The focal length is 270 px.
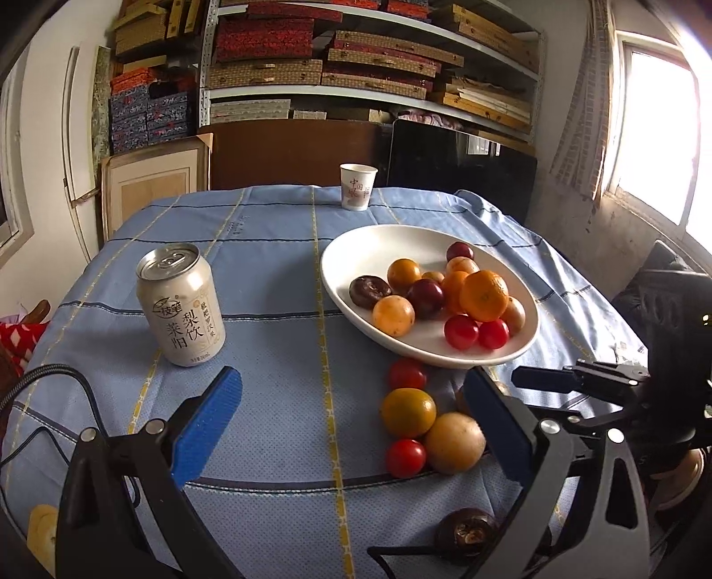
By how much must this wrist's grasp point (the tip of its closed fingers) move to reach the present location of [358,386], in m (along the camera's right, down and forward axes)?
(0.005, 0.039, 0.080)

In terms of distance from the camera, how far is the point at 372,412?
19.3cm

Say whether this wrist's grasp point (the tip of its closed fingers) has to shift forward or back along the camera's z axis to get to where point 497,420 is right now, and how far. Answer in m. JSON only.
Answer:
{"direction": "back", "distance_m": 0.052}

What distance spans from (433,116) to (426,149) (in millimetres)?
271

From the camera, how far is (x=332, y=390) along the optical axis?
0.206m

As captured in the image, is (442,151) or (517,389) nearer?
(517,389)

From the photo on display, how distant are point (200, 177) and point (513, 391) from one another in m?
1.338

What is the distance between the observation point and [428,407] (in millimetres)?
166

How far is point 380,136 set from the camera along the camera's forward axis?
1.176m

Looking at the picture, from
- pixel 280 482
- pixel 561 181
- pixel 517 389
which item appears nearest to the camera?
pixel 280 482

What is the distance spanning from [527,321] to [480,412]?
0.221m

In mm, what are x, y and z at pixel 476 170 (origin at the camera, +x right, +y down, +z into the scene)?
(665, -661, 1255)

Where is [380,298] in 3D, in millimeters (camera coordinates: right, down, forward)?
(27, 5, 264)

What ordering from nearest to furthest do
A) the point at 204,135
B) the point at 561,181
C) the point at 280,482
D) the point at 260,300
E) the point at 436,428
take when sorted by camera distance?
the point at 280,482, the point at 436,428, the point at 260,300, the point at 204,135, the point at 561,181

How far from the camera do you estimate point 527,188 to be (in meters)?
1.341

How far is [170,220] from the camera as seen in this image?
16.58 inches

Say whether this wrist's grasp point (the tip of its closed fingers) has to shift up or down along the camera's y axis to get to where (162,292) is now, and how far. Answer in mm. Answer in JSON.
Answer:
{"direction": "up", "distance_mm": 35}

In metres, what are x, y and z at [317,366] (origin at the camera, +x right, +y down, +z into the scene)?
(-0.029, 0.061, 0.223)

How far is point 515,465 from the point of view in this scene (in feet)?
0.199

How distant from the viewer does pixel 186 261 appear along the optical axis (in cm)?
17.2

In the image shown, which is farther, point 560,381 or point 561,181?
point 561,181

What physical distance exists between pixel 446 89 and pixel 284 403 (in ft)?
5.054

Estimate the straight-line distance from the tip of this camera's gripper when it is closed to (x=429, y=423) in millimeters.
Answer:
80

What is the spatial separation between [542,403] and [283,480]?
0.770 ft

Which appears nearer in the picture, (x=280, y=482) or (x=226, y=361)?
(x=280, y=482)

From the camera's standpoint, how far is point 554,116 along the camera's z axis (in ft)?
3.504

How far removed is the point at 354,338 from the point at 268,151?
118.6 cm
